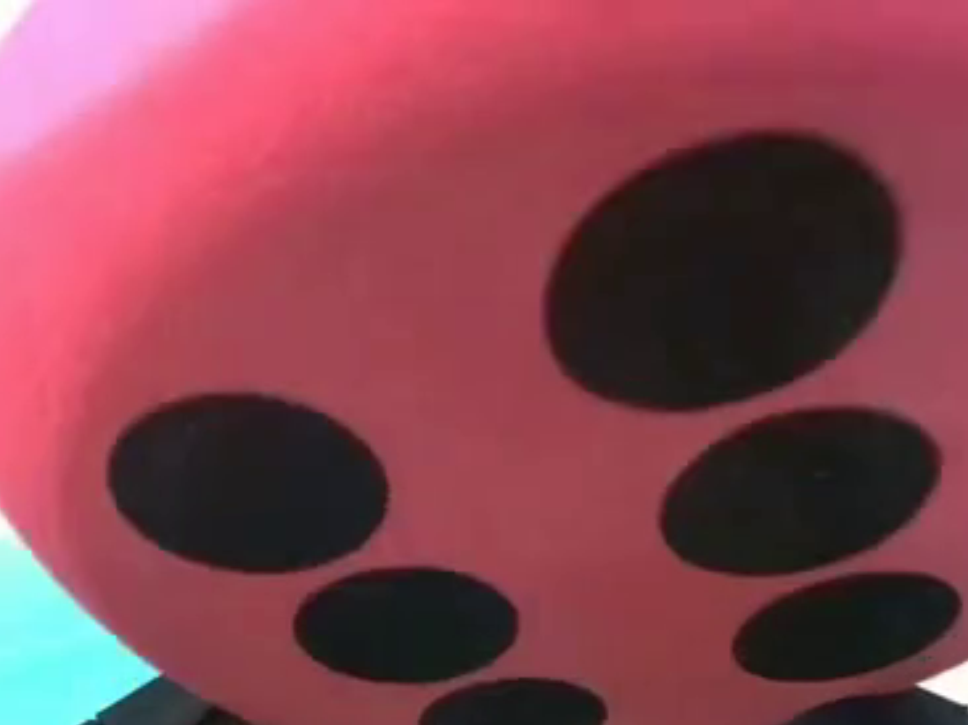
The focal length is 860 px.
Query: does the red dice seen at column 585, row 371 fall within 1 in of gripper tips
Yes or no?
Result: no
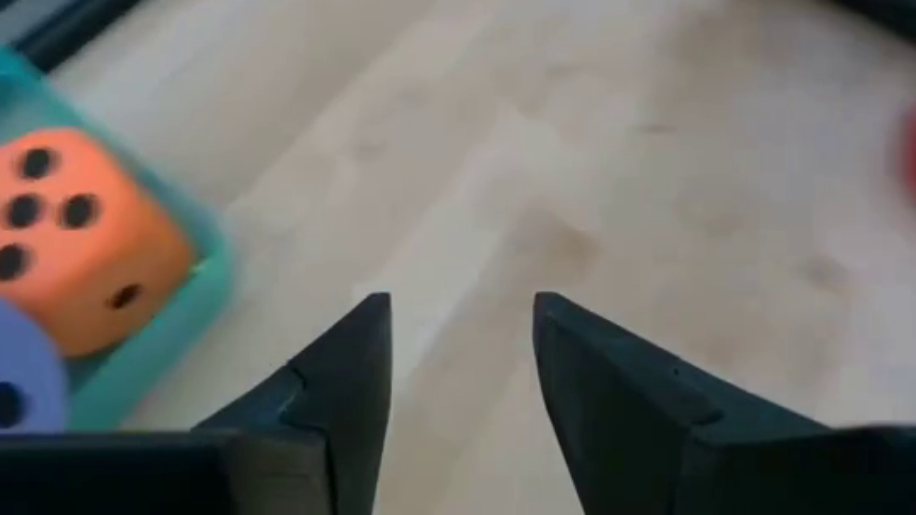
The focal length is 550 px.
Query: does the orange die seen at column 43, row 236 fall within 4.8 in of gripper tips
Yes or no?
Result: no
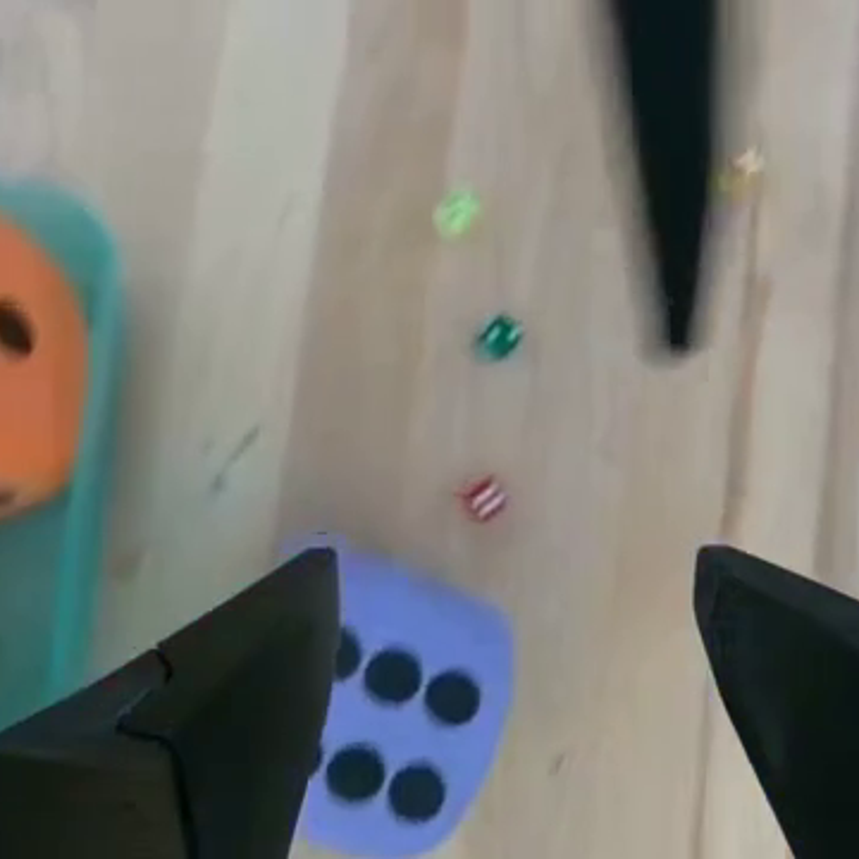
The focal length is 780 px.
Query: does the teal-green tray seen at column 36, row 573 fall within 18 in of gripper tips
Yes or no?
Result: yes
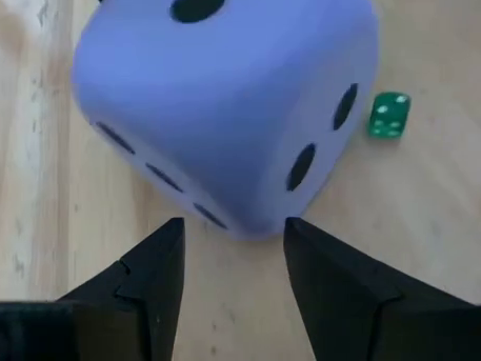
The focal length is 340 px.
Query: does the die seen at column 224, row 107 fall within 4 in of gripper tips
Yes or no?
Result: yes
